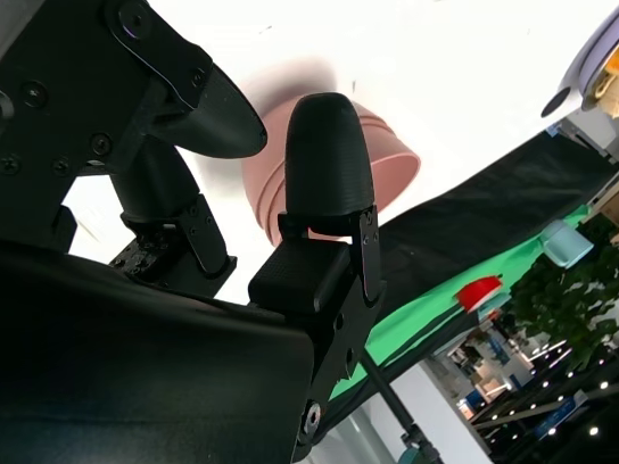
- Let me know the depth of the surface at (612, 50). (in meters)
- 0.557 m
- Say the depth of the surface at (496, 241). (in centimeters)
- 90.2 cm
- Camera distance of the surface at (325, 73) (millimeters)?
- 340 mm
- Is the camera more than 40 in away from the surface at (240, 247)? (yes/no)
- no
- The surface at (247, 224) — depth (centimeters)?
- 43.5 cm
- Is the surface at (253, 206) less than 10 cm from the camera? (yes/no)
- no
